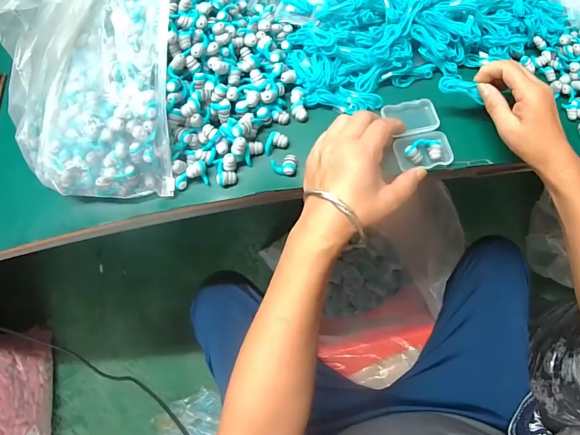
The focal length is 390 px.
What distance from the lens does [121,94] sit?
0.322 m

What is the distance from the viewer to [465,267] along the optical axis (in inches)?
21.26

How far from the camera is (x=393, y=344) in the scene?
1.773 feet

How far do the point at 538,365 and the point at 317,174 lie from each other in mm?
857

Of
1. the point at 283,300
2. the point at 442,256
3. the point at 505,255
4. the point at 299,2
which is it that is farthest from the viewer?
the point at 442,256

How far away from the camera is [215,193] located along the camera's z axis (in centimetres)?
37.2

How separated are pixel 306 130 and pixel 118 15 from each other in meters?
0.233

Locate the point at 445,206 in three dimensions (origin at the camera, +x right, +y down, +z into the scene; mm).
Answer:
(246, -20, 585)

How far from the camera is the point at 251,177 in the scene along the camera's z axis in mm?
372

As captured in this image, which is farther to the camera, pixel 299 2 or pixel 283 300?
pixel 299 2

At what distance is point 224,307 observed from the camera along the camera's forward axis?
54.4cm

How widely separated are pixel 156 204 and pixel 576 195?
401 millimetres

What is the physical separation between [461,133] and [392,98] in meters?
0.080

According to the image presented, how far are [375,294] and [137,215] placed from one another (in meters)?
0.687

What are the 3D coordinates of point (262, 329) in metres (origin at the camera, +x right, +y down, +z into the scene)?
(-0.024, 0.089, 0.304)

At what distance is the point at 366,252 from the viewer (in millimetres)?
968

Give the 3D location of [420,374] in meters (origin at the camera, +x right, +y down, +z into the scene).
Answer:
(0.163, 0.204, 0.449)

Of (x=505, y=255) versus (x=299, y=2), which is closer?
(x=299, y=2)

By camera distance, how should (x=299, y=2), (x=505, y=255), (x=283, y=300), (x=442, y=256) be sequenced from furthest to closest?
(x=442, y=256) → (x=505, y=255) → (x=299, y=2) → (x=283, y=300)

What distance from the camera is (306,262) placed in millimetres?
310

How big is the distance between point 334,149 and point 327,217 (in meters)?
0.060

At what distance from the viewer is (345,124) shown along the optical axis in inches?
13.41
